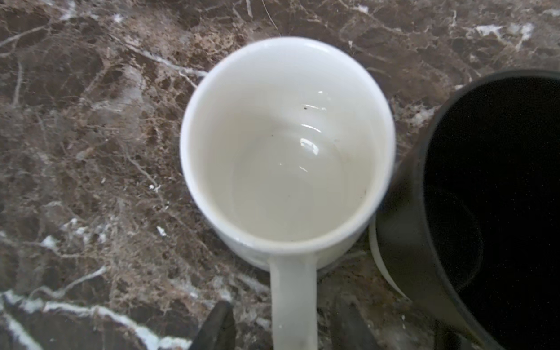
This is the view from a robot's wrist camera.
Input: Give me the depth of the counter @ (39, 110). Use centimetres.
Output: 21.7 cm
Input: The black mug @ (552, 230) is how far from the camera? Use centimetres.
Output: 13.9 cm
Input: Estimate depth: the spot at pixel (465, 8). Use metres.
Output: 0.226 m
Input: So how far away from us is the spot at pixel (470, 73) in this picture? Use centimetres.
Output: 21.2 cm
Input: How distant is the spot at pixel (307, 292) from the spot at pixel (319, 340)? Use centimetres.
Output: 8.2 cm
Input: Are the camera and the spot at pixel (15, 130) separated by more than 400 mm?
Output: nope
